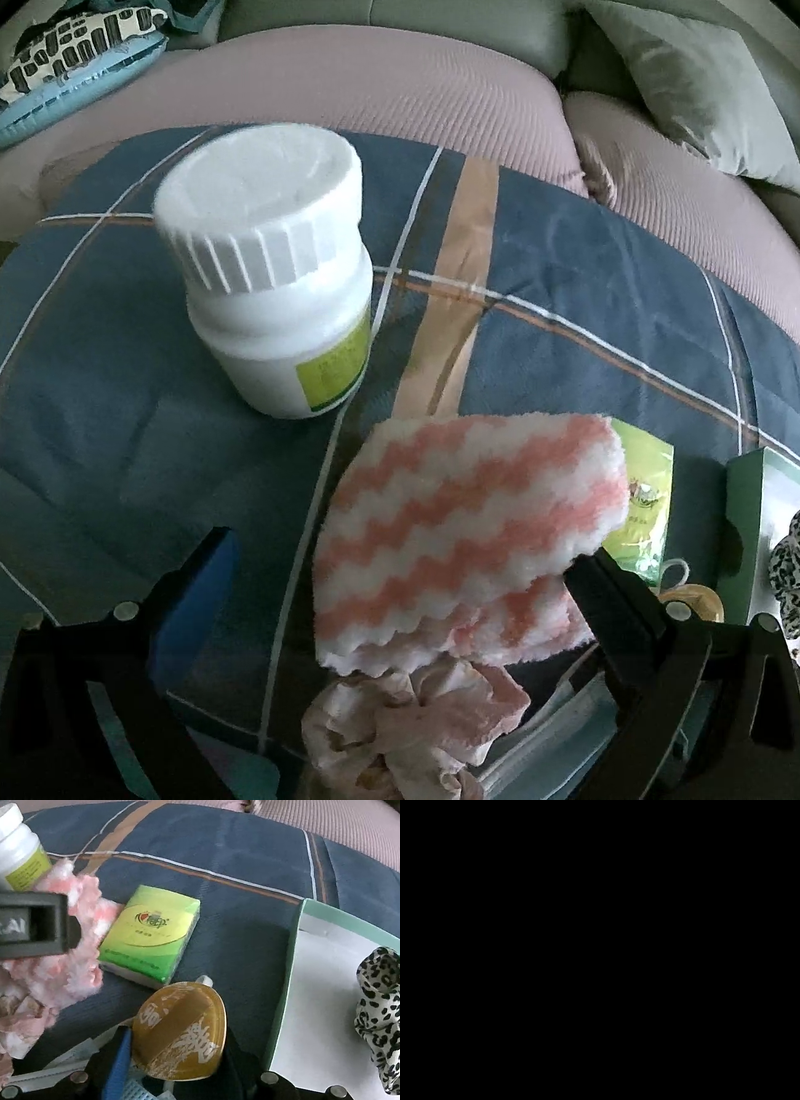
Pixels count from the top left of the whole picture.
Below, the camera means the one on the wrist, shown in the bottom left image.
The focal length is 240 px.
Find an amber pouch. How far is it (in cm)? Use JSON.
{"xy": [181, 1031], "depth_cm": 10.1}
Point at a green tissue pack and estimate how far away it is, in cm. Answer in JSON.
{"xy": [151, 936], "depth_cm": 14.1}
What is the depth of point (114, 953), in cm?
13.8
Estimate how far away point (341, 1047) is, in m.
0.117
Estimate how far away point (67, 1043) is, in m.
0.134
